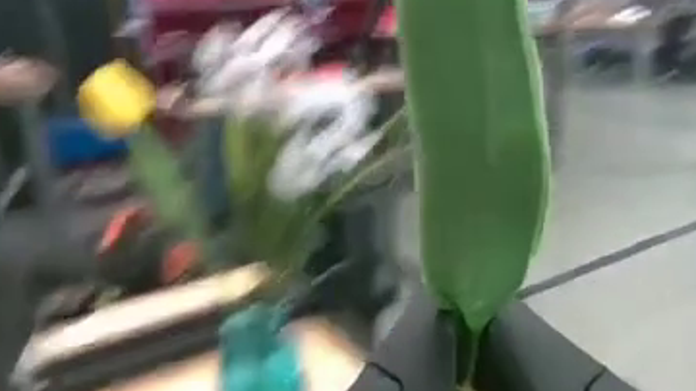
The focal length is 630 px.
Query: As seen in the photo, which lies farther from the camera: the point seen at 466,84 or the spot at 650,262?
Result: the spot at 650,262
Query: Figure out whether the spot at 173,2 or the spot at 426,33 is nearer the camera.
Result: the spot at 426,33
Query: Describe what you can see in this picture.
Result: Your dark gripper is holding a green, leaf-like object upright, with blurry white and yellow flowers on green stems to the left and a pale floor to the right.
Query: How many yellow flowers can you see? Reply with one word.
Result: One
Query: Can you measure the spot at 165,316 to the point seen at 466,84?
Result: around 0.72 m
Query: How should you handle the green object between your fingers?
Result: Grip it gently near its base, without bending it.
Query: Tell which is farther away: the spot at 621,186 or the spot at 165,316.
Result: the spot at 621,186
